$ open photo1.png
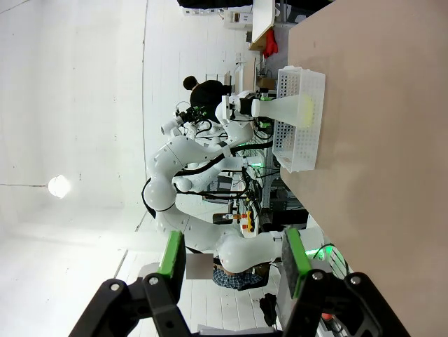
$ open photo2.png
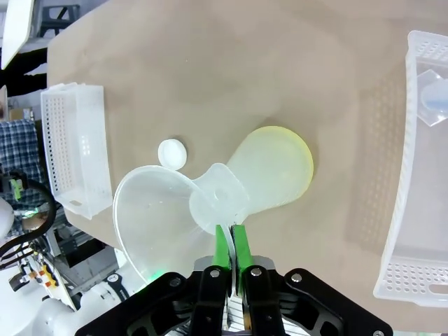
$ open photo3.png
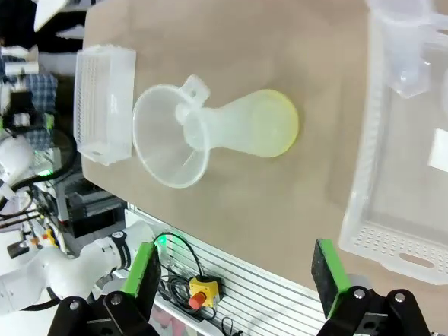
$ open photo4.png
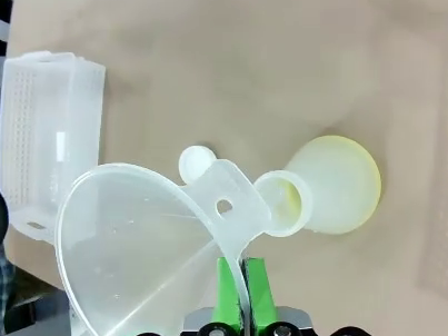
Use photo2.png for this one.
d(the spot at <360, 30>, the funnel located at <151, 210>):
0.3 m
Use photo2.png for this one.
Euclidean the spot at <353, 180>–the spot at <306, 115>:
0.1 m
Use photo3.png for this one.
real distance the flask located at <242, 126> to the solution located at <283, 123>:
0.1 m
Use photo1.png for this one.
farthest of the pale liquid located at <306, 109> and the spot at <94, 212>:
the spot at <94, 212>
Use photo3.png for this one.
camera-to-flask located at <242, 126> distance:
0.3 m
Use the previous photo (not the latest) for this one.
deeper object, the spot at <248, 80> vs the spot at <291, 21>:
the spot at <248, 80>
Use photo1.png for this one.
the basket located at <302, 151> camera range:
0.7 m
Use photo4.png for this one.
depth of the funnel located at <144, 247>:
0.2 m
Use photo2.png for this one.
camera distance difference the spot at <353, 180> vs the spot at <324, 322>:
0.2 m
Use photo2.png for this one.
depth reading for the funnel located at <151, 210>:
0.2 m
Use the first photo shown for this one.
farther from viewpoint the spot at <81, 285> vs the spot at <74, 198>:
the spot at <74, 198>
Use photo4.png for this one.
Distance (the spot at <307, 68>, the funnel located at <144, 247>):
0.3 m
